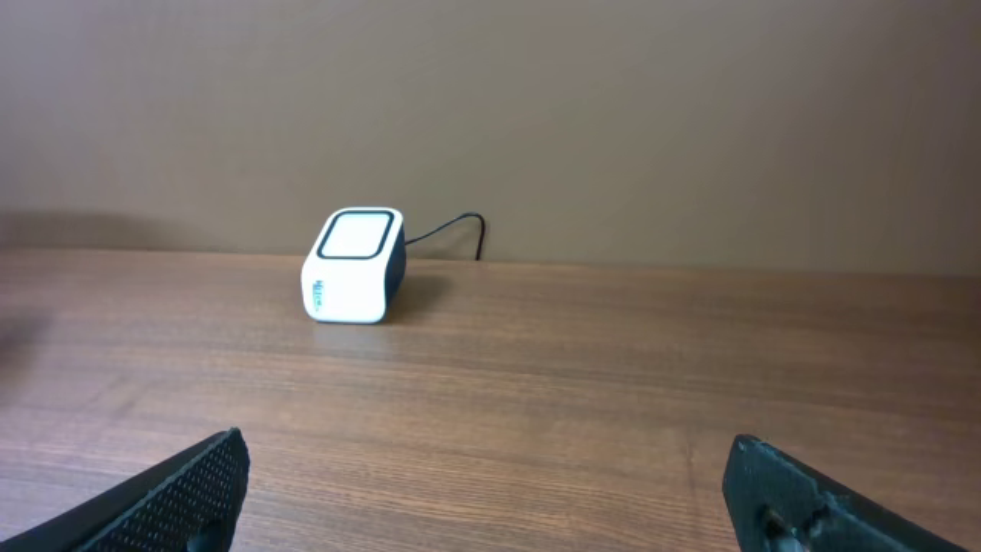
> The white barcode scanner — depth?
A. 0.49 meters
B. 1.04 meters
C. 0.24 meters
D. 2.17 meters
A
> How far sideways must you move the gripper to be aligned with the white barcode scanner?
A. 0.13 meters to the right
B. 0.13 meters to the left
B
